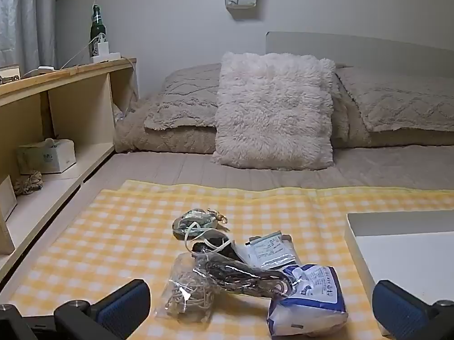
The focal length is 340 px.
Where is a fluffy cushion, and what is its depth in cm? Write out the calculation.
Position in the image: (273, 99)
Endpoints: (217, 109), (332, 112)
Span in the image = √((332 − 217)² + (112 − 109)²) = 115 px
Actual span ≈ 34.9 cm
Depth = focal length × actual span ÷ span in the image = 340 × 34.9 ÷ 115 = 103.2 cm
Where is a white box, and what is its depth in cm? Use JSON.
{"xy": [49, 156], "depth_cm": 80.0}
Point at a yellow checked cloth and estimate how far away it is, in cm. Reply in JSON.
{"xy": [120, 240], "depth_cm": 59.4}
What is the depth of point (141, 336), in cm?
38.4
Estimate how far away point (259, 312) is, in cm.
45.4
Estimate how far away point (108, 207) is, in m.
0.700
